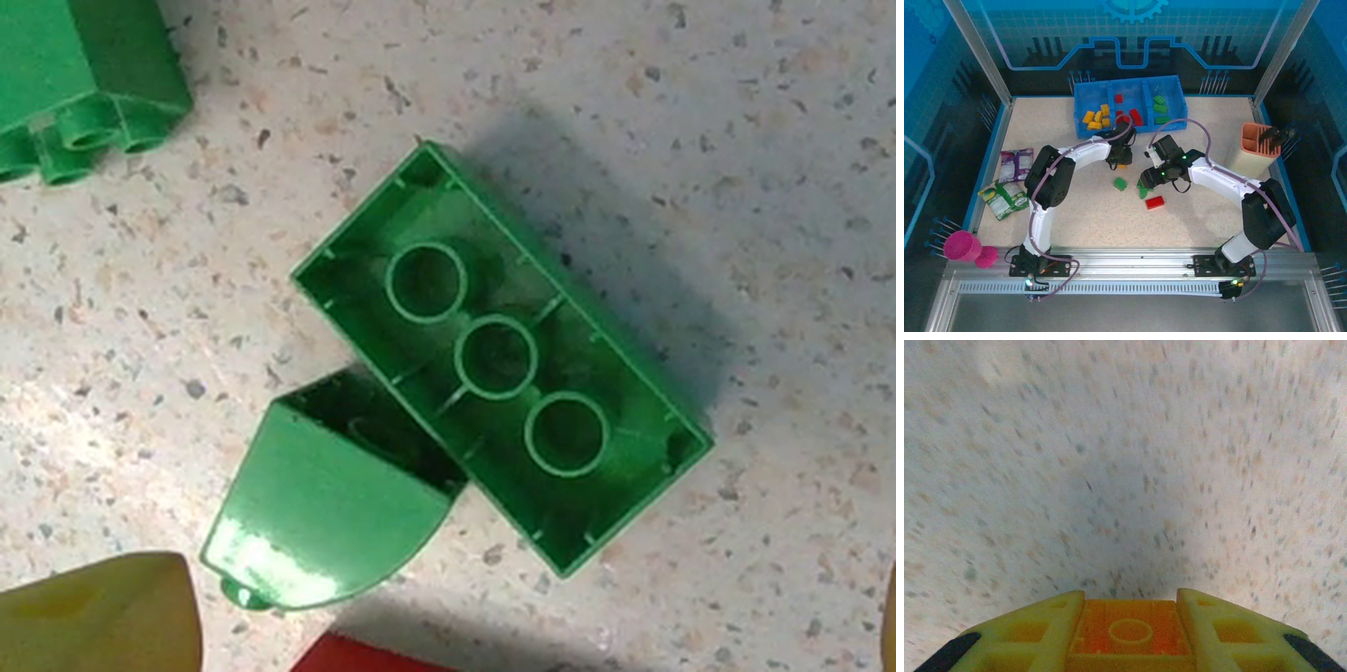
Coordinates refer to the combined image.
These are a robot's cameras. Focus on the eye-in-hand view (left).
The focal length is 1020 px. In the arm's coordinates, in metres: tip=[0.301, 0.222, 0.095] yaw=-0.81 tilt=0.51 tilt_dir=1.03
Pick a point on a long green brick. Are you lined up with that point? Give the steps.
Long green brick: at (503, 362)
Where the gripper would land: (598, 462)
Offset right in the picture ≈ -0.016 m
Offset up in the picture ≈ 0.015 m
Picture right, in the arm's axes = (cos(yaw), sin(yaw)) = (cos(-0.81), sin(-0.81)) = (0.689, -0.724)
Picture up, in the arm's axes = (-sin(yaw), cos(yaw)) = (0.724, 0.689)
Move = offset right × picture right + offset up × picture up = -0.016 × (0.689, -0.724) + 0.015 × (0.724, 0.689) = (0.000, 0.022) m
Goal = tip + move = (0.301, 0.222) + (0.000, 0.022) = (0.301, 0.244) m
Distance to move = √(0.000² + 0.022²) = 0.022 m
Lined up (within 0.02 m)? 0.022 ≥ 0.02, so no
